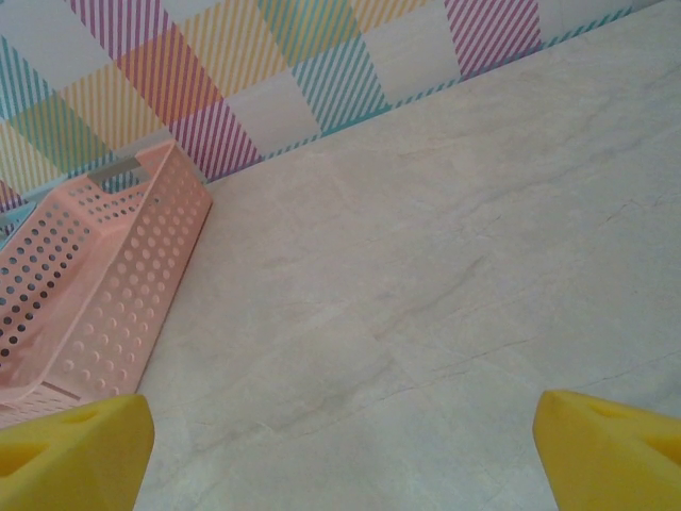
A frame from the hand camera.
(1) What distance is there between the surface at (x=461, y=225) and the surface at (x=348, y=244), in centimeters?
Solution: 9.4
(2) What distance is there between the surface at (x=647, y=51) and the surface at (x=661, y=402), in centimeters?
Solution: 31.6
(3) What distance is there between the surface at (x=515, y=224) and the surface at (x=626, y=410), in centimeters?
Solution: 24.1
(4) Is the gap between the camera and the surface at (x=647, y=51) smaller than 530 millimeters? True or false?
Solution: true
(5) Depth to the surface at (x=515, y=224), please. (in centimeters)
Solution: 30.0
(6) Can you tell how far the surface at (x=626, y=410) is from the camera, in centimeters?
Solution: 7.8
